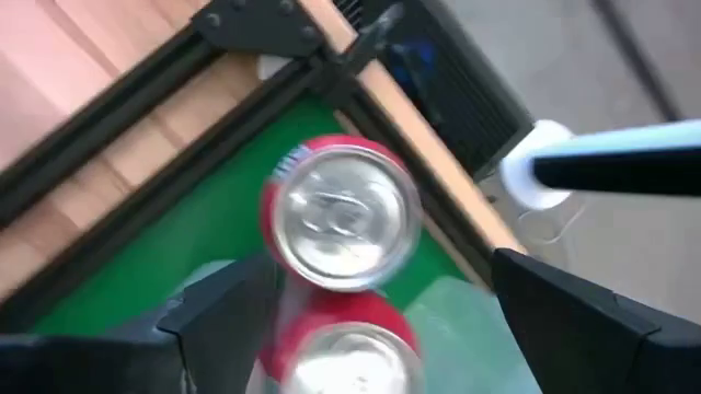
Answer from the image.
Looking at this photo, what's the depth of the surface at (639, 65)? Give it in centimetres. ~122.2 cm
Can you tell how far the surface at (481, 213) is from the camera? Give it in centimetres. ~25.6 cm
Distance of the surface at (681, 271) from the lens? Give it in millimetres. ~1327 mm
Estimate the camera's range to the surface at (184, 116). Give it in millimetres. ~232 mm
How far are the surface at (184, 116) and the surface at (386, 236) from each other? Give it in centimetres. ~16.6 cm
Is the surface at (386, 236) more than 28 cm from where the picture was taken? No
